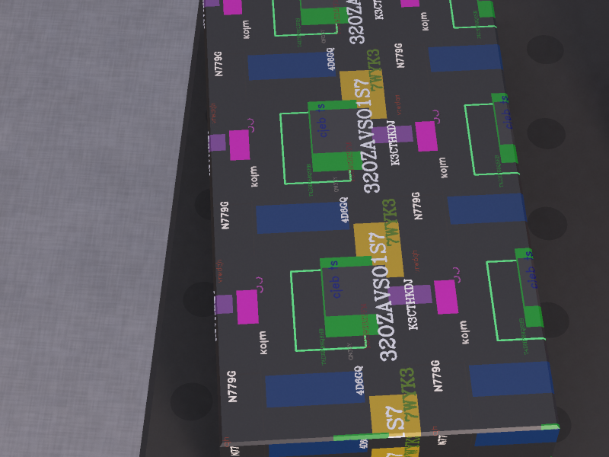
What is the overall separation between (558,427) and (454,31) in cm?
13.4

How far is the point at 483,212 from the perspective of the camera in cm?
48.1

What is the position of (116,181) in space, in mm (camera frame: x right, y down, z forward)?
(-163, -41, 1487)

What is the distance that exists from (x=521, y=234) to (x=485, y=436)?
6.2cm

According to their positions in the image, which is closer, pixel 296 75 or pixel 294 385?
pixel 294 385

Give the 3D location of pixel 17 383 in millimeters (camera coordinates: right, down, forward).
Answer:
(-231, 125, 1379)

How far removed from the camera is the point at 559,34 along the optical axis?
1.864 ft

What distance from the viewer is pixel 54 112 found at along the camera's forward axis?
1528 mm

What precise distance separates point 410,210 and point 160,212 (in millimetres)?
1001

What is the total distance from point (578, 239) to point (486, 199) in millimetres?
54

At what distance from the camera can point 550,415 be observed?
0.446 metres

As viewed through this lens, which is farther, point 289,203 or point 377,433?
point 289,203

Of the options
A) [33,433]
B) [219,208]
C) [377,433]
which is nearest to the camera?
[377,433]

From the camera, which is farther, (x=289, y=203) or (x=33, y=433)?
(x=33, y=433)

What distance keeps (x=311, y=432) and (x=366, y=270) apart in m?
0.051

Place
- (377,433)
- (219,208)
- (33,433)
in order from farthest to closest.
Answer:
(33,433)
(219,208)
(377,433)

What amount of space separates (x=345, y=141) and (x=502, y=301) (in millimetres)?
68

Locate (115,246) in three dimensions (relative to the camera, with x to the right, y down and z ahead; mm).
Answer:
(-160, 15, 1451)

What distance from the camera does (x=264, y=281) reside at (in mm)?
468

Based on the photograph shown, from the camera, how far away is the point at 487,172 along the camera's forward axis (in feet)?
1.602

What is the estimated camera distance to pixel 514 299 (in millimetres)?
465

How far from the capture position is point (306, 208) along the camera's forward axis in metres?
0.481

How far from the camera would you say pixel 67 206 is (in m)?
1.473
